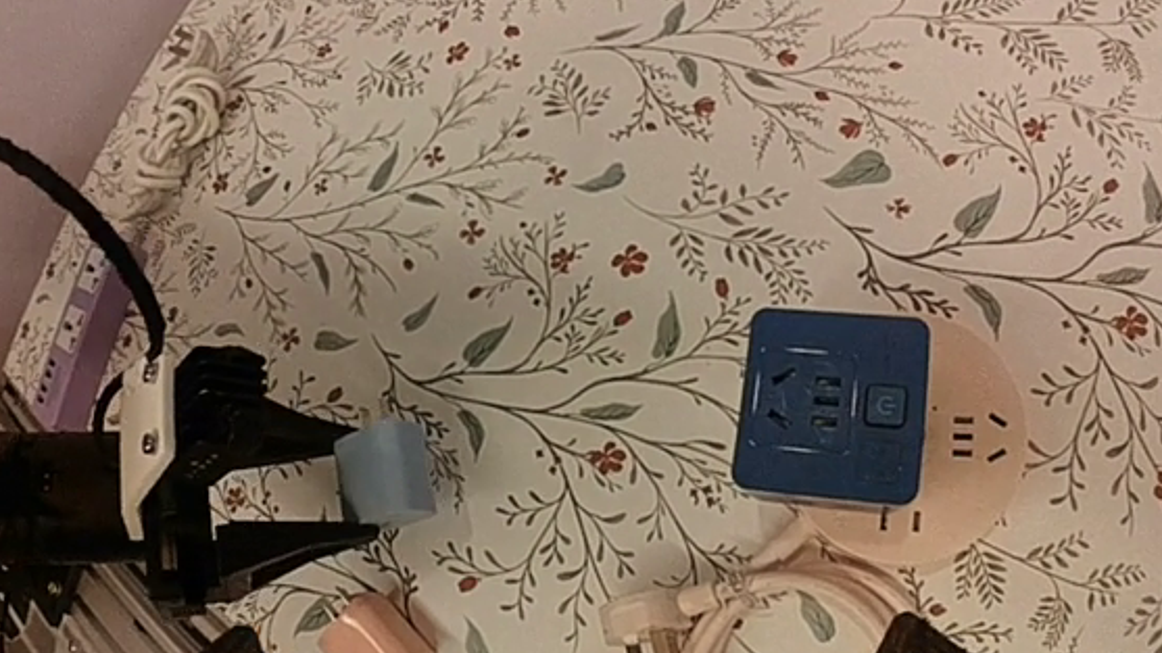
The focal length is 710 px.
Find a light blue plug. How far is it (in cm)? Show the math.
Position in the image: (382, 460)
Edges: (375, 423), (393, 526)
Apparent span = sqrt((393 - 375)^2 + (526 - 423)^2) = 105 px
Real span: about 4.5 cm
Depth = focal length * real span / apparent span = 710 * 4.5 / 105 = 30.4 cm
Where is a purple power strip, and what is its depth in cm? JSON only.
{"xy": [99, 299], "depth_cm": 46.5}
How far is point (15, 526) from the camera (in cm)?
20.7
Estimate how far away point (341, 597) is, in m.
0.343
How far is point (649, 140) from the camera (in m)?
0.366
